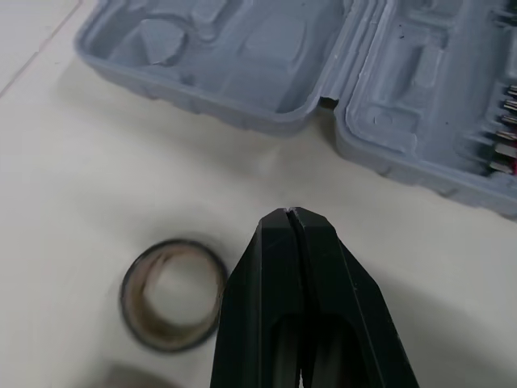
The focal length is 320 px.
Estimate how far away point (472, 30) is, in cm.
15.2
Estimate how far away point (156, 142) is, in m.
0.157
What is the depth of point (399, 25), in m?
0.150
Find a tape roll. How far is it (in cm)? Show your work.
Location: (172, 292)
Endpoints: (160, 351), (183, 239)
Span in pixels = √((183 − 160)² + (351 − 239)²) = 114 px
True span ≈ 4.4 cm
Depth = focal length × true span ÷ span in pixels = 320 × 4.4 ÷ 114 = 12.4 cm
